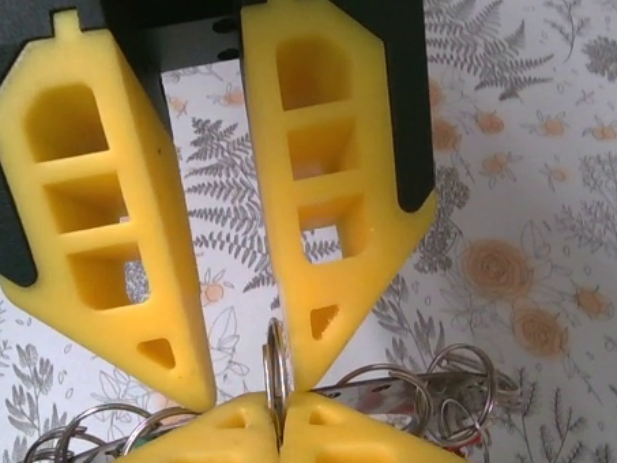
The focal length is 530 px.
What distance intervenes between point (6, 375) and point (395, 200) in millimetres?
271

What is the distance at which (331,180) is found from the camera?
8.5 centimetres

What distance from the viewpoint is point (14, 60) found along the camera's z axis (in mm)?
73

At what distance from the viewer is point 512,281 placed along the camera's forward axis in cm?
31.8

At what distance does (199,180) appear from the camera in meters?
0.35

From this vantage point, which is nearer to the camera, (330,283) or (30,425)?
(330,283)

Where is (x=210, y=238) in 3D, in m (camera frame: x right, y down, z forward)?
(-0.060, 0.005, 0.324)

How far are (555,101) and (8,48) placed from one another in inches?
15.67

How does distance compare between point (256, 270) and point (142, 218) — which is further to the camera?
point (256, 270)

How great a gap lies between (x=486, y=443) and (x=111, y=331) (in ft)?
0.79

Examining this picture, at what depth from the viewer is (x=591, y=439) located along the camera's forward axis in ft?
0.90

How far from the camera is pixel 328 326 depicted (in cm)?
9.0

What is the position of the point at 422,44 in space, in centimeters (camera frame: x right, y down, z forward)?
(1.7, -2.9, 8.2)

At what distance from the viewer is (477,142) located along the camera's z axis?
1.223 ft

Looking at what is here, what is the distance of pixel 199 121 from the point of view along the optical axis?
1.225 ft

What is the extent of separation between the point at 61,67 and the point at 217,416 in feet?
0.19

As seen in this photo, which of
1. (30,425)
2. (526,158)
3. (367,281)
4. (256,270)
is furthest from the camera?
(526,158)

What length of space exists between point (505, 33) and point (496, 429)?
31.0 centimetres

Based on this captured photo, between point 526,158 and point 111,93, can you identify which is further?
point 526,158

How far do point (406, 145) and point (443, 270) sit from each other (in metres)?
0.25

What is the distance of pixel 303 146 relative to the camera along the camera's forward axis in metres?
0.09

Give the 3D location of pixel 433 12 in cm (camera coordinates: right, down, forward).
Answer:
(10.4, -18.2, 44.5)

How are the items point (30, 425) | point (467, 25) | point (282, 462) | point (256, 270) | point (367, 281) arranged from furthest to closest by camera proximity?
point (467, 25)
point (256, 270)
point (30, 425)
point (367, 281)
point (282, 462)
